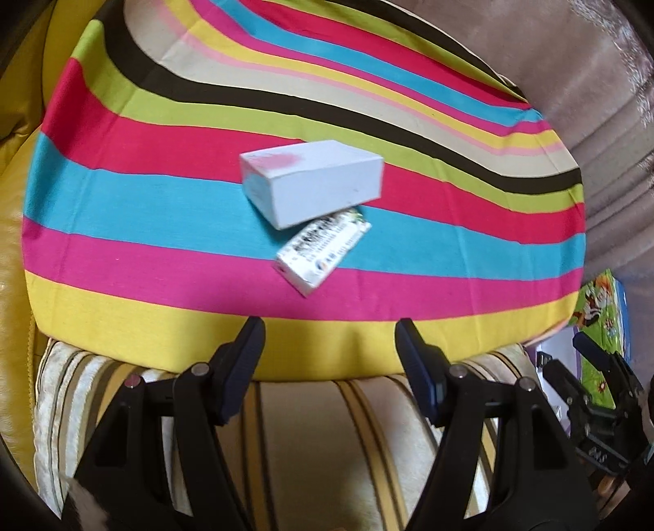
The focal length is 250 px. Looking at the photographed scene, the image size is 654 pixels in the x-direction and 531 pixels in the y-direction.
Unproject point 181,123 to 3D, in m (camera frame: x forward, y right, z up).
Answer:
(0.192, -0.147, 0.131)

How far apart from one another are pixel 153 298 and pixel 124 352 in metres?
0.045

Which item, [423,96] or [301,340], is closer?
[301,340]

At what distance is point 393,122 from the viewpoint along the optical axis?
12.22 inches

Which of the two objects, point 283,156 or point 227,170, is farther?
point 227,170

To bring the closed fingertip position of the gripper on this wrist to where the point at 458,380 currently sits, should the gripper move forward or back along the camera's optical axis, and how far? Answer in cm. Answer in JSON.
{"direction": "back", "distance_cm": 6.1}

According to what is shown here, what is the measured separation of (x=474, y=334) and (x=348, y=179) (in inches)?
7.83

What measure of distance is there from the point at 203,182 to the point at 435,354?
0.198 m

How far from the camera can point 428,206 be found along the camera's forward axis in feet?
0.858

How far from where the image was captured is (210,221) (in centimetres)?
17.2

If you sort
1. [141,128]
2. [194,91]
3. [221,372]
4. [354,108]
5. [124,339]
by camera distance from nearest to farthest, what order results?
1. [221,372]
2. [124,339]
3. [141,128]
4. [194,91]
5. [354,108]

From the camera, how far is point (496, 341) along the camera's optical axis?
229 millimetres

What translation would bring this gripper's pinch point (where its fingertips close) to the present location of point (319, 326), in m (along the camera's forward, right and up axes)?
(0.041, -0.007, -0.015)

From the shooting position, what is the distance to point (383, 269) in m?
0.208

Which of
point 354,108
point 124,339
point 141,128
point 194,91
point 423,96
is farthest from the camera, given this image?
point 423,96

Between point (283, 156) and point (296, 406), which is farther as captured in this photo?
point (283, 156)

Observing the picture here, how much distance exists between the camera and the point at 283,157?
6.31 inches

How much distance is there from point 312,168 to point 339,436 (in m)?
0.155

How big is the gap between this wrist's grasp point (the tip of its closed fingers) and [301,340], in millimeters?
45

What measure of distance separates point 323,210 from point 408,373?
111 millimetres

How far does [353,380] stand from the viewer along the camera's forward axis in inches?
6.49

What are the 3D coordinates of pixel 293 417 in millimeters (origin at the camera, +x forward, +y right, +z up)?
(118, -20, -89)

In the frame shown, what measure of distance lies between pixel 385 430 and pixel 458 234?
0.226m

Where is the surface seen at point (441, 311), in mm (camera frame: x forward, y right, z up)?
(214, 105, -51)

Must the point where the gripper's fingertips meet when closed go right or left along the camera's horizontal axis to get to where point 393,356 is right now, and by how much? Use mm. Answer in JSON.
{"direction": "right", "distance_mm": 50}

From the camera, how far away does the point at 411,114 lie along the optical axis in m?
0.343

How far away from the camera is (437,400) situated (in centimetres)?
6.7
